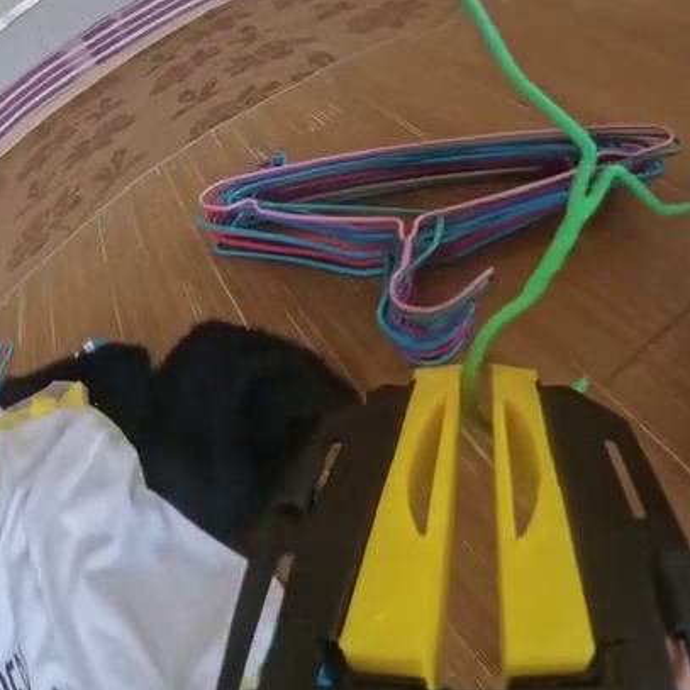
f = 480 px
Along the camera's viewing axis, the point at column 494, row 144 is 18.0 inches out.
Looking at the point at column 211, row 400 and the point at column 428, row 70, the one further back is the point at column 428, row 70.
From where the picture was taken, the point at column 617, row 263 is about 16.5 inches away.
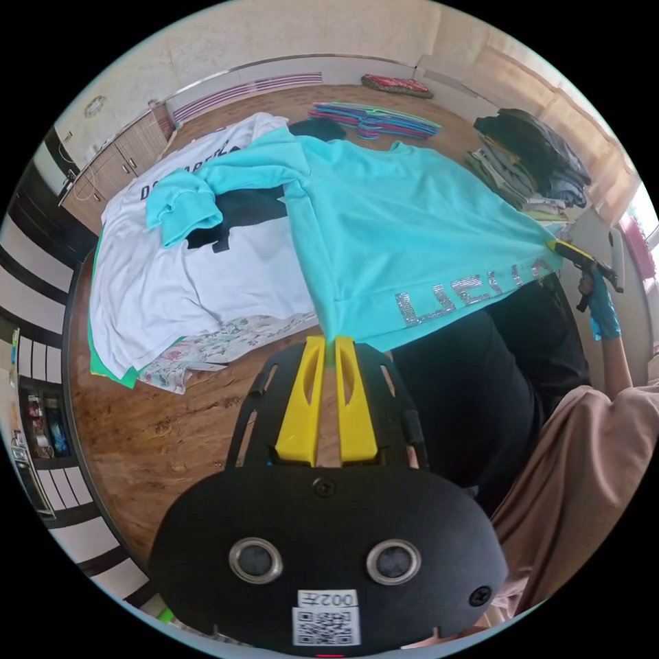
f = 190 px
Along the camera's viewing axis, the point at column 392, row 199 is 13.5 inches out.
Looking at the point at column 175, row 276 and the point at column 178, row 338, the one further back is the point at column 178, row 338.
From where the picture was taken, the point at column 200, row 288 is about 11.0 inches away.
